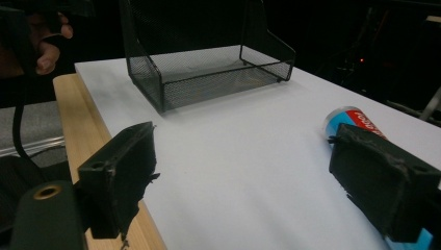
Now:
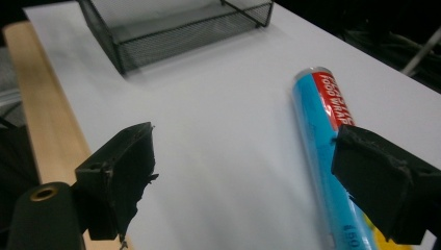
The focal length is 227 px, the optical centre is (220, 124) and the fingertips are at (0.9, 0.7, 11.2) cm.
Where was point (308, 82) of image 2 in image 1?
[343, 119]
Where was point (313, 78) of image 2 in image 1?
[348, 115]
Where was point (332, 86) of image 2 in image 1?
[368, 122]
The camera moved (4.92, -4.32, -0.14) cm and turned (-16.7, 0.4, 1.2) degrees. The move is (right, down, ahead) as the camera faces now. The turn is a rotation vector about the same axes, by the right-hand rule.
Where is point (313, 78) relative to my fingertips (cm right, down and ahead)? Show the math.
Same point in image 1: (348, 115)
Lens distortion: small
Corrected for the turn = (348, 115) rotated by (16.7, -0.4, -1.2) degrees = (352, 43)
Disparity in x = 352 - 313 = 39 px
Pixels from centre = 352 - 220 = 132 px
Depth = (focal length * move right - pixels from centre * move ahead) / disparity = (227 * 4.92 - 132 * (-0.14)) / 39 = (1116.84 - (-18.48)) / 39 = 1135.32 / 39 = 29.1 cm
Right of the camera: about 12.1 cm
Down from the camera: about -6.0 cm
Offset = (right, down, depth) - fingertips = (12.1, -6.0, 29.1) - (0.9, 0.7, 11.2) = (11.2, -6.7, 17.9) cm
Between the fingers? no
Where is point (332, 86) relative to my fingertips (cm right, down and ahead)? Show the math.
Same point in image 1: (368, 122)
Lens distortion: small
Corrected for the turn = (368, 122) rotated by (16.7, -0.4, -1.2) degrees = (372, 51)
Disparity in x = 372 - 332 = 40 px
Pixels from centre = 372 - 220 = 152 px
Depth = (focal length * move right - pixels from centre * move ahead) / disparity = (227 * 4.92 - 152 * (-0.14)) / 40 = (1116.84 - (-21.28)) / 40 = 1138.12 / 40 = 28.5 cm
Right of the camera = (x - centre x) * depth / focal length = (332 - 220) * 28.5 / 227 = 14.1 cm
Down from the camera = (y - centre y) * depth / focal length = (86 - 124) * 28.5 / 227 = -4.8 cm
Offset = (right, down, depth) - fingertips = (14.1, -4.8, 28.5) - (0.9, 0.7, 11.2) = (13.2, -5.5, 17.3) cm
Between the fingers? no
